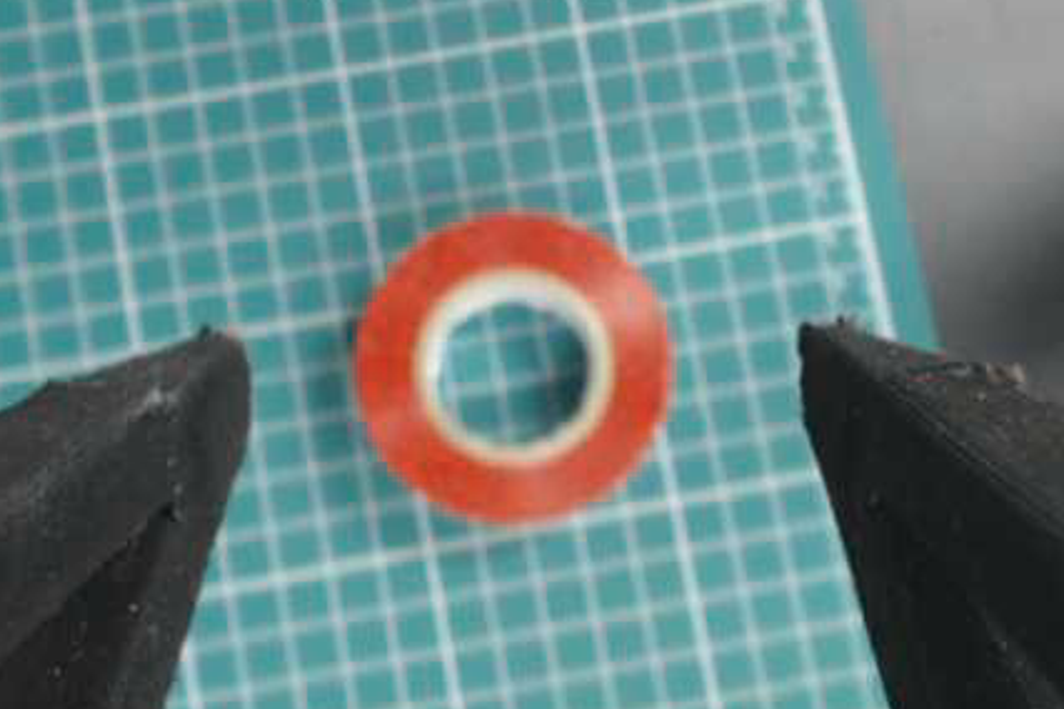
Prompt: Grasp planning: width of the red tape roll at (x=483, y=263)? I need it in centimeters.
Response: About 6.0 centimeters.

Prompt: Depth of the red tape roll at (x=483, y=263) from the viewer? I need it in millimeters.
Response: About 309 millimeters.

